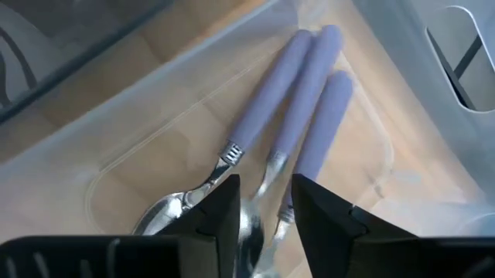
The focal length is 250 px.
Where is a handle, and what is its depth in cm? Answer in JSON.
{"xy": [265, 103], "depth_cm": 13.8}
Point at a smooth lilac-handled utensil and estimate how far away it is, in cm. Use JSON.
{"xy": [167, 209], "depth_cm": 12.3}
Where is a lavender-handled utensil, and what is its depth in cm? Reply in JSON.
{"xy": [337, 92], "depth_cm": 15.1}
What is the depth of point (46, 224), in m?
0.11
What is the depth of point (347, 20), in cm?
16.8
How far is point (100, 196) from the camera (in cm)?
11.6
